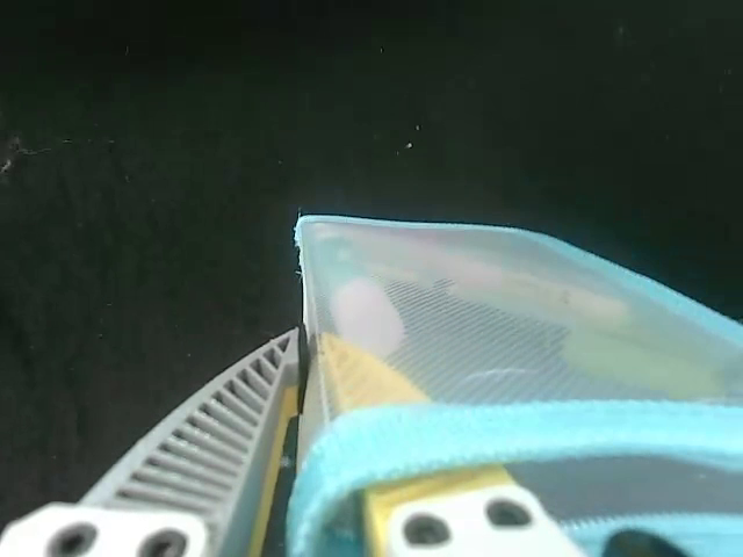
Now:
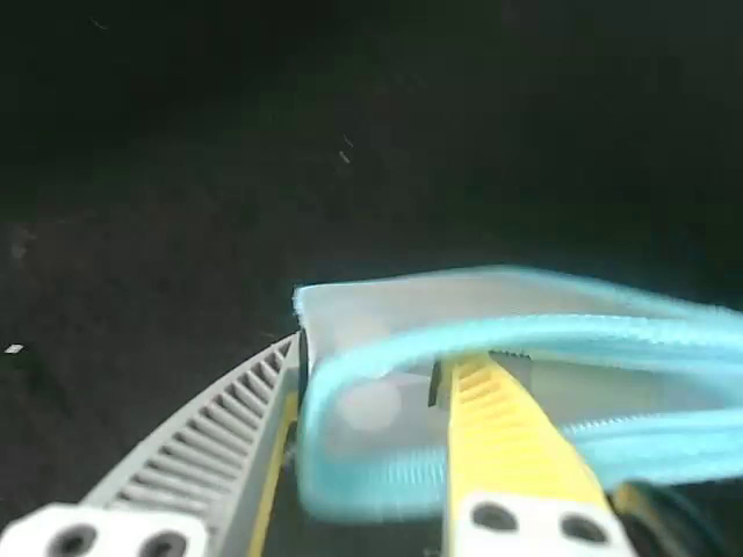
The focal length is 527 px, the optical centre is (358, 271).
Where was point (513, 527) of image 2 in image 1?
on the gripper
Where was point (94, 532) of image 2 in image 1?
on the gripper
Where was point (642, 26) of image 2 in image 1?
out of view
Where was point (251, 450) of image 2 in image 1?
on the gripper
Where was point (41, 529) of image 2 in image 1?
on the gripper
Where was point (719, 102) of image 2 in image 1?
out of view
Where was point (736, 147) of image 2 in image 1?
out of view
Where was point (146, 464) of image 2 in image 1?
on the gripper
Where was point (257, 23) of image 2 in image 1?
out of view
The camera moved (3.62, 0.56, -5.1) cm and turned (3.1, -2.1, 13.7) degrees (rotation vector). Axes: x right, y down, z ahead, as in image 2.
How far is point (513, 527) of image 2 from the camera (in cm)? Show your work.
Same point in image 1: it moves with the camera, so can't triangulate
Depth: about 7.5 cm
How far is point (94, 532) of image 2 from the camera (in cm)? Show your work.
Same point in image 1: it moves with the camera, so can't triangulate
Depth: about 6.9 cm
